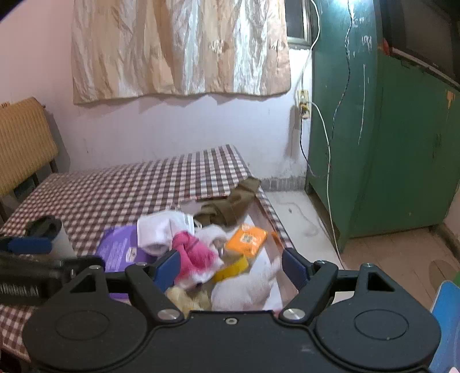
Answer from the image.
**Question:** Copying the photo's arrangement of the yellow tape roll and the purple packet @ <122, 250> onto a shelf, which side would the purple packet @ <122, 250> occupy, right or left?
(A) left
(B) right
**Answer:** A

**Question:** After a horizontal mirror of the image, is the purple packet @ <122, 250> found to the left or right of the yellow tape roll?
(A) left
(B) right
**Answer:** B

